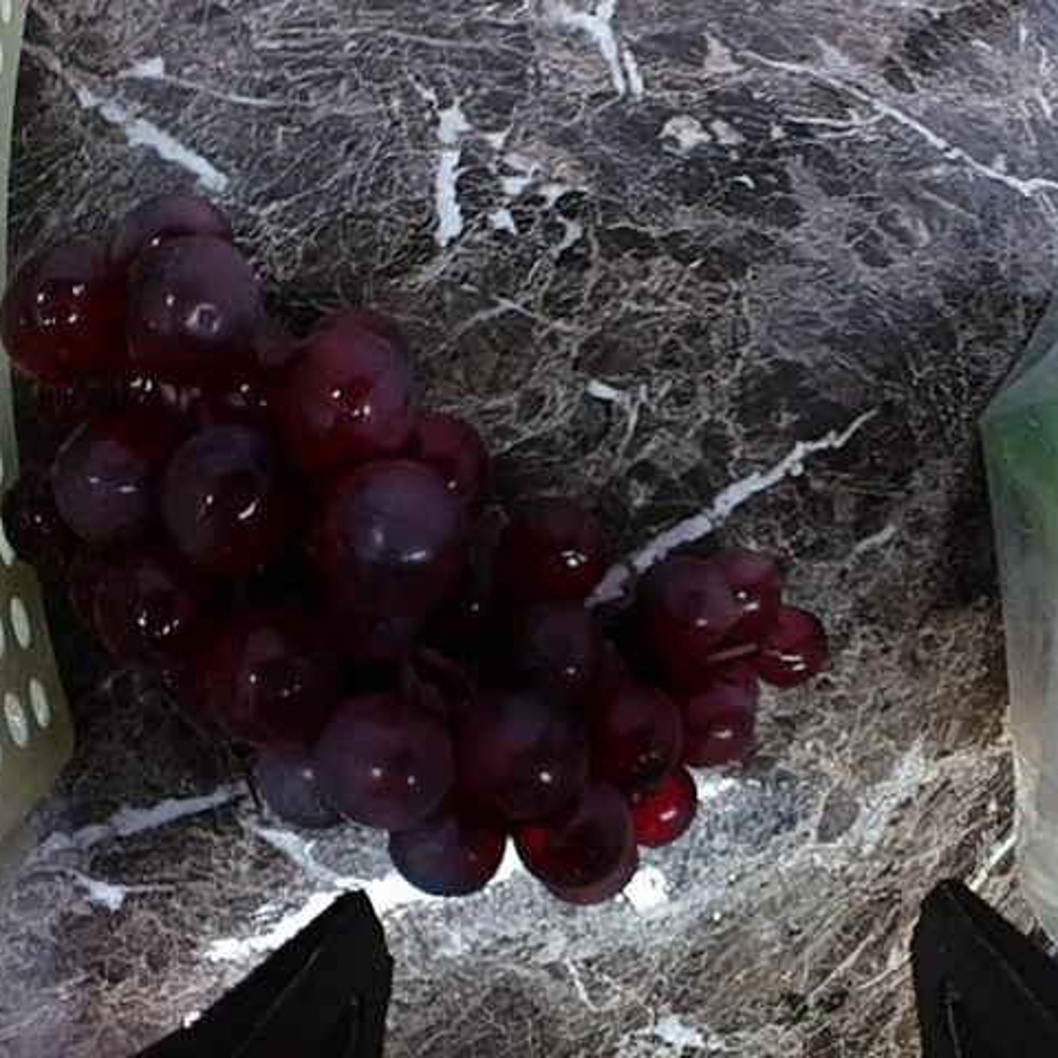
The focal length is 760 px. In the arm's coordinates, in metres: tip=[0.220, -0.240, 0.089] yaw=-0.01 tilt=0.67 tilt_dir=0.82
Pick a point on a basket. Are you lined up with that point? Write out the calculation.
Basket: at (9, 732)
Spot straight below the gripper: (582, 874)
Offset right in the image ≈ -0.090 m
Offset up in the image ≈ 0.025 m
Image right, in the arm's axes = (cos(yaw), sin(yaw)) = (cos(-0.01), sin(-0.01)) = (1.000, -0.010)
Image up, in the arm's axes = (-sin(yaw), cos(yaw)) = (0.010, 1.000)
Move = offset right × image right + offset up × image up = -0.090 × (1.000, -0.010) + 0.025 × (0.010, 1.000) = (-0.090, 0.026) m
Target = tip + move = (0.220, -0.240) + (-0.090, 0.026) = (0.130, -0.214) m
Distance to move = √((-0.090)² + 0.026²) = 0.094 m
Lined up (within 0.02 m)? 0.094 ≥ 0.02, so no
